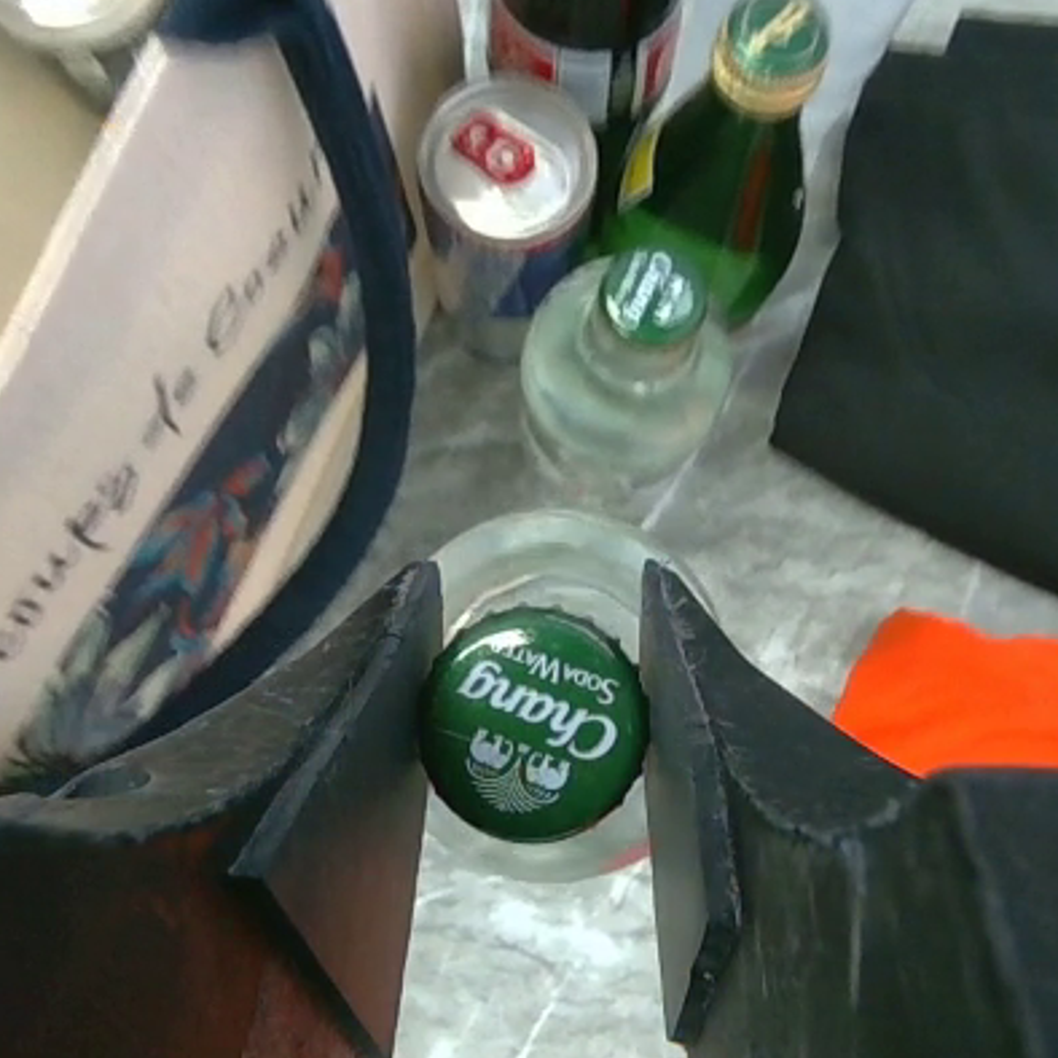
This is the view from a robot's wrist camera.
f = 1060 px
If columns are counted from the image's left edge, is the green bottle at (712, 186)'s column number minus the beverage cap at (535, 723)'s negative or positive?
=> positive
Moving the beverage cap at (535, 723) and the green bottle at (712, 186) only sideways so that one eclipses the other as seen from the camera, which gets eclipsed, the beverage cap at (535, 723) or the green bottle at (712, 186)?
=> the green bottle
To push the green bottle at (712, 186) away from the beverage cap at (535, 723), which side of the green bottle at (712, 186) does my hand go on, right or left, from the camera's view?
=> left
